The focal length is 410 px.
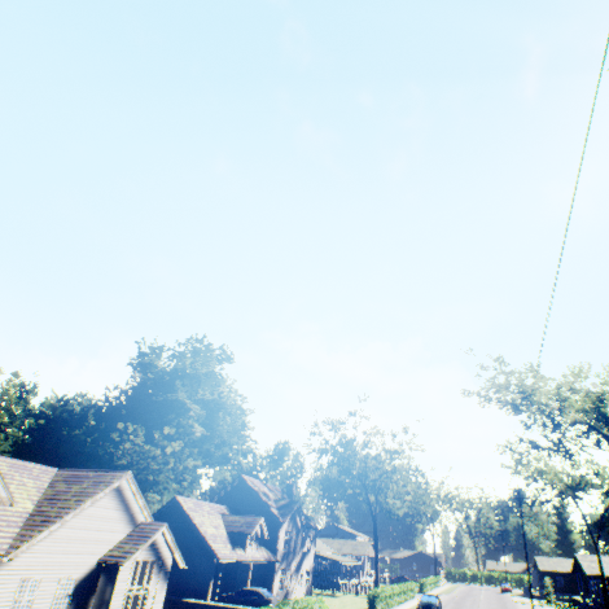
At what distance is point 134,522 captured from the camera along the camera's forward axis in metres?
23.7

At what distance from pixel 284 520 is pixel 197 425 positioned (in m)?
29.6

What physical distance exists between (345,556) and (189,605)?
144 feet

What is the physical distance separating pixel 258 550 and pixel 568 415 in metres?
28.8

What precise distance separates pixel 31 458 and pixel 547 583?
242ft

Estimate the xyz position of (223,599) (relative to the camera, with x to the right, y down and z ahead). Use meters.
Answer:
(-6.19, 22.97, 30.18)

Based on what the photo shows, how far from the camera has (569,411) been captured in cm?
2575

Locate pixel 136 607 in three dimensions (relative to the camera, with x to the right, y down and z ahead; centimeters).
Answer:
(-1010, 1850, 2398)

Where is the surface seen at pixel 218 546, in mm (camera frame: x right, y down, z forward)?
(-6754, 19419, 31500)

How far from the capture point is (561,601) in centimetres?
6030

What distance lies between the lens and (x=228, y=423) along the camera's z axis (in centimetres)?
7732

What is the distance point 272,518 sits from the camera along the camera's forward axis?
40.4m

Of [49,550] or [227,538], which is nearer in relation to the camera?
[49,550]

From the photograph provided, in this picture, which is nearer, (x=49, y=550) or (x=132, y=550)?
(x=49, y=550)

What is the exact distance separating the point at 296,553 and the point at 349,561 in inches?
791

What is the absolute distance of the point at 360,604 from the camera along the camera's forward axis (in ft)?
127

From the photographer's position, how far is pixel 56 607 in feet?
85.1

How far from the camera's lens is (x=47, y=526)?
741 inches

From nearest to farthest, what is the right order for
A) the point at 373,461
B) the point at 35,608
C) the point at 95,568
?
the point at 35,608 < the point at 95,568 < the point at 373,461

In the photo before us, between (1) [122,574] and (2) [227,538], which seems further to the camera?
(2) [227,538]

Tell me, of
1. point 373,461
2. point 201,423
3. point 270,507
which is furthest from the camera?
point 201,423

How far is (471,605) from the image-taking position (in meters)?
44.9

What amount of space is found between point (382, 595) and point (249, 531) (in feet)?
43.4
